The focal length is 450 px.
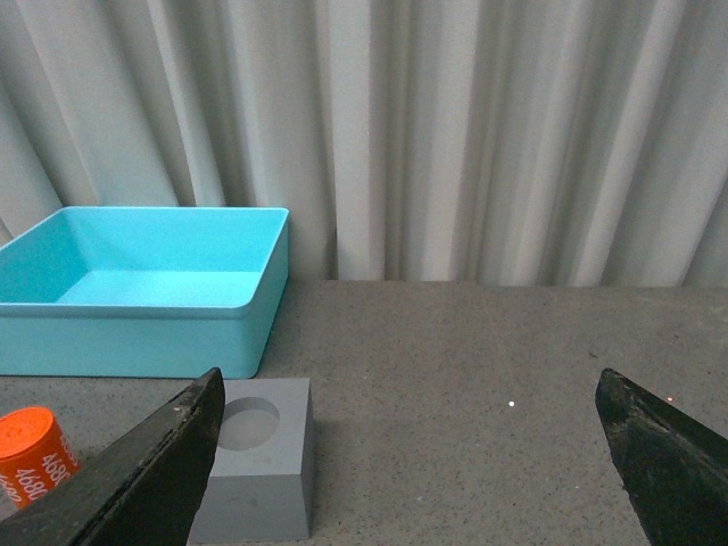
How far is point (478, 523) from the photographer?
1.124 feet

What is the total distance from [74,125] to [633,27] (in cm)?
65.6

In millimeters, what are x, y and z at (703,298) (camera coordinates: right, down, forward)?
(461, 27, 612)

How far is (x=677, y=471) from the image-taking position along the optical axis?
0.250 feet

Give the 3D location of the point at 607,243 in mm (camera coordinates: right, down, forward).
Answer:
(325, -46, 602)

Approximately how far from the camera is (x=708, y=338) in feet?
1.759

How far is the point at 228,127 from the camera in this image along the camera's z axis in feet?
1.936

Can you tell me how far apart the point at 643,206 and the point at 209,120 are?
22.83 inches

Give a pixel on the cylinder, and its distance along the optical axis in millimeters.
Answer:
[38,455], 305 millimeters

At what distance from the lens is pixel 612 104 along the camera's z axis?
0.534 m

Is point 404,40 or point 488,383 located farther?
point 404,40

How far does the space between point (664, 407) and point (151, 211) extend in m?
0.648

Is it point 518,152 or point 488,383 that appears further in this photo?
point 518,152

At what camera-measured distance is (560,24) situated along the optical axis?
0.487 metres

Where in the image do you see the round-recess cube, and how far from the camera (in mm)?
(256, 455), 304 mm

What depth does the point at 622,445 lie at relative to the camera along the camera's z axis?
90 millimetres

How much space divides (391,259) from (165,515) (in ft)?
1.977

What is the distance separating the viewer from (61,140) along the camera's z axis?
1.896 feet

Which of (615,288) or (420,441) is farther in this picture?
(615,288)
